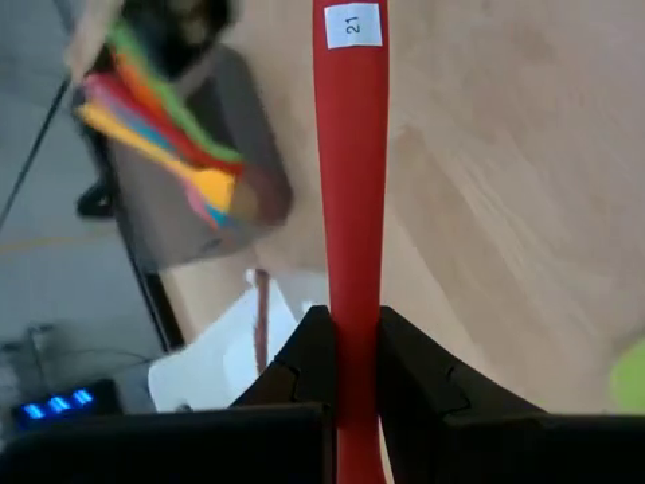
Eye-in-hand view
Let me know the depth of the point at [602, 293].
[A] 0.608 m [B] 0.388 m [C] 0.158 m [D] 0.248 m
D

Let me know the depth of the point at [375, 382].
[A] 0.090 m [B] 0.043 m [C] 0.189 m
A

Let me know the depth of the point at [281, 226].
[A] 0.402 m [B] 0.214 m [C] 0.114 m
A

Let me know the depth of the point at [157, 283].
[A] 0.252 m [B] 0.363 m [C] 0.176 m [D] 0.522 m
D

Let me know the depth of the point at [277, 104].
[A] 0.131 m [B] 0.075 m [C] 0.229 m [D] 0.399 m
D

